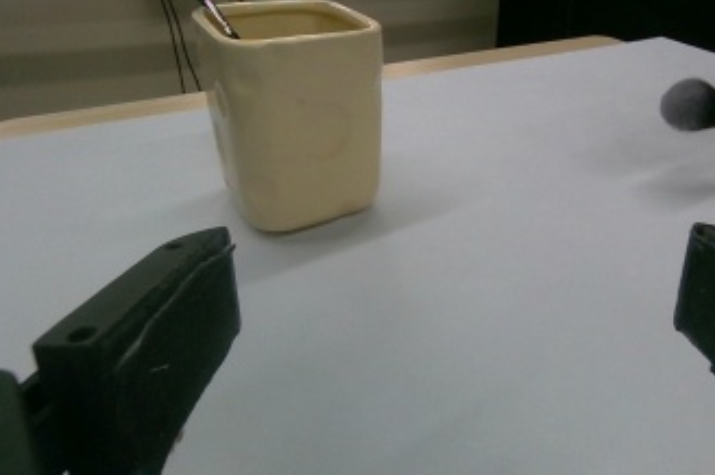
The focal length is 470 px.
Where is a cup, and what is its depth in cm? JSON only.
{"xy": [288, 77], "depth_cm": 21.7}
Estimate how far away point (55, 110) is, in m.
1.242
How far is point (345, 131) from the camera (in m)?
0.248
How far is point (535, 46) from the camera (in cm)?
67.8
